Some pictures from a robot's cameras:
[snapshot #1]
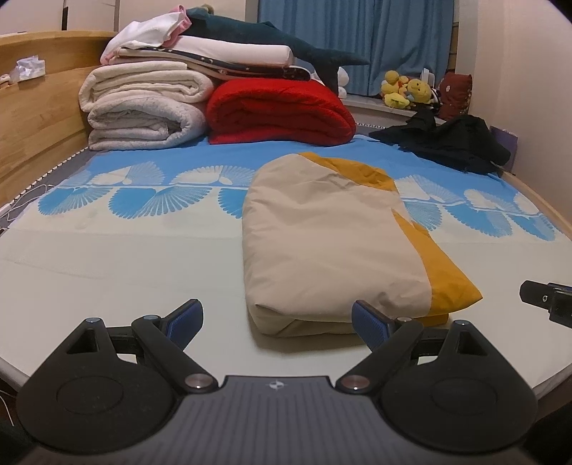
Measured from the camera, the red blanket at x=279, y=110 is 90.7 cm away.
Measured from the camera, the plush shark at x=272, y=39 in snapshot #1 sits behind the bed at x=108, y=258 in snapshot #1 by 50.4 cm.
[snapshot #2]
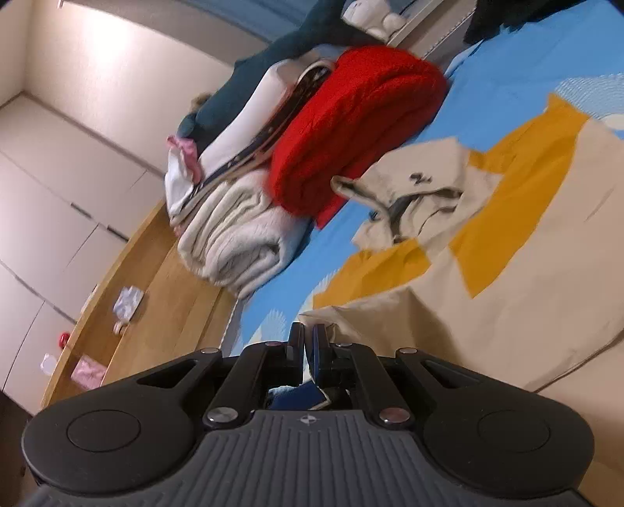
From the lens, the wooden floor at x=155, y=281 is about 118.1 cm away.
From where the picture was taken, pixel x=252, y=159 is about 89.7 cm away.
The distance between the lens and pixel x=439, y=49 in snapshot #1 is 156.3 cm.
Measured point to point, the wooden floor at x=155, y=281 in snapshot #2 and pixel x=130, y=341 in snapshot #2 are 30.0 cm apart.
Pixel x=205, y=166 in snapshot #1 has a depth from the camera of 78.2 cm.
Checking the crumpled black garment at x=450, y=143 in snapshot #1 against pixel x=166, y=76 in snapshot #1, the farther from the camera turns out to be the crumpled black garment at x=450, y=143 in snapshot #1.
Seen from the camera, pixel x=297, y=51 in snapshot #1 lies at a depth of 96.0 cm.
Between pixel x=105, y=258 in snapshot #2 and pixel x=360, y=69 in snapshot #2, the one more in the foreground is pixel x=360, y=69 in snapshot #2.
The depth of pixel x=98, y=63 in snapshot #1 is 89.2 cm.
